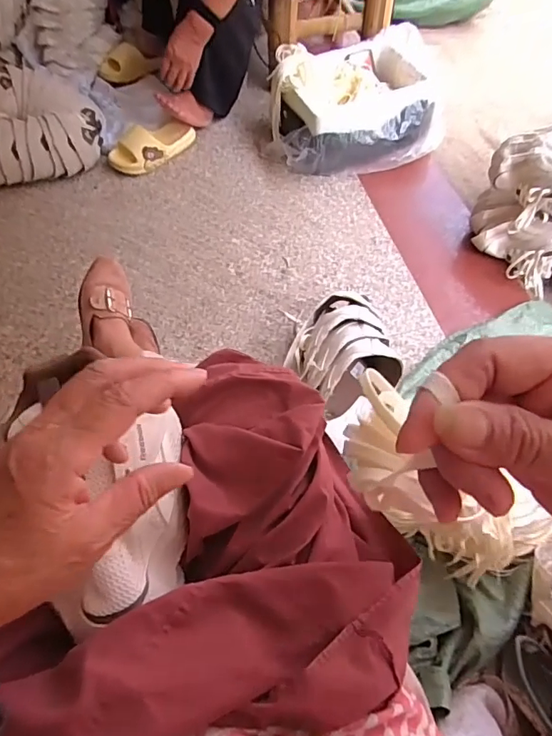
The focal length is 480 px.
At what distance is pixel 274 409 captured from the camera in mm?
436

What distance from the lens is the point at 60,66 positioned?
144.9 centimetres

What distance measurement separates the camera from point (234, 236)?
1.142 metres

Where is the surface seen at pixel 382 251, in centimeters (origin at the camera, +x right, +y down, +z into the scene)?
(24.6, -26.9, 111.2)

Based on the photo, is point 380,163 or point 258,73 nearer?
point 380,163

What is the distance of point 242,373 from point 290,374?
0.046 m

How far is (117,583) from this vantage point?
0.350 metres

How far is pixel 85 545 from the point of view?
0.221m

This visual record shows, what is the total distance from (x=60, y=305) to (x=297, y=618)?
0.905 metres

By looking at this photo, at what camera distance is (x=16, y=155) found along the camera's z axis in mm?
1171

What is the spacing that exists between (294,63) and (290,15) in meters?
0.233

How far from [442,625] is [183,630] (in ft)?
1.571

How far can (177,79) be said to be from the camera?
113.4 centimetres

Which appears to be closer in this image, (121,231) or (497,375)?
(497,375)

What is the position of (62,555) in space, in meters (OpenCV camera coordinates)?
(-0.095, 0.084, 0.215)

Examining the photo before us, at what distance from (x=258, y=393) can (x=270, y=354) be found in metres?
0.529

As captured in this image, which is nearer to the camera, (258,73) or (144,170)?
(144,170)

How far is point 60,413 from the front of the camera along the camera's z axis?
9.09 inches

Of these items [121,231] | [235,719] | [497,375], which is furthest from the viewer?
[121,231]

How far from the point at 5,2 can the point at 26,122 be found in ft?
1.782

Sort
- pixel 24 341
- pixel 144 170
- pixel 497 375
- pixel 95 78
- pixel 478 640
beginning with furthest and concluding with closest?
1. pixel 95 78
2. pixel 144 170
3. pixel 24 341
4. pixel 478 640
5. pixel 497 375

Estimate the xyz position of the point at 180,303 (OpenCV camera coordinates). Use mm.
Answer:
(-205, -139, 1041)

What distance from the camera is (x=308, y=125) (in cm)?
116.3
